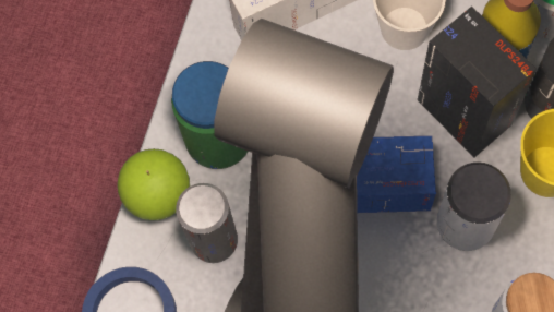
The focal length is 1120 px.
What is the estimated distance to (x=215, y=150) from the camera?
1.219 m

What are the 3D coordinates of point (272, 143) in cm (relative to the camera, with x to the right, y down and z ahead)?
(-0.3, -0.8, 75.8)

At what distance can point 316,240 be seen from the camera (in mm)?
779

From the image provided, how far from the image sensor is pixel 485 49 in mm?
1143

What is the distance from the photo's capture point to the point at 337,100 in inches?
29.02

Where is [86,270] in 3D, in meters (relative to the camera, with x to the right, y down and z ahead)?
(-0.340, 0.204, 2.040)

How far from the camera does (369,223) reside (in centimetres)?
126.0

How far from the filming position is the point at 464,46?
1.145 metres

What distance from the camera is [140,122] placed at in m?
2.127

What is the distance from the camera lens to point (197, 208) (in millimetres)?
1134

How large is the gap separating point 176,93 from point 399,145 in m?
0.248

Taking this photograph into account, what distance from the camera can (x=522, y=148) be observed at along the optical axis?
119.3 centimetres

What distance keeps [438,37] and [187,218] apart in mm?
317

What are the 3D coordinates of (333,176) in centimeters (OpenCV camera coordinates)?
(3.8, 1.4, 76.1)
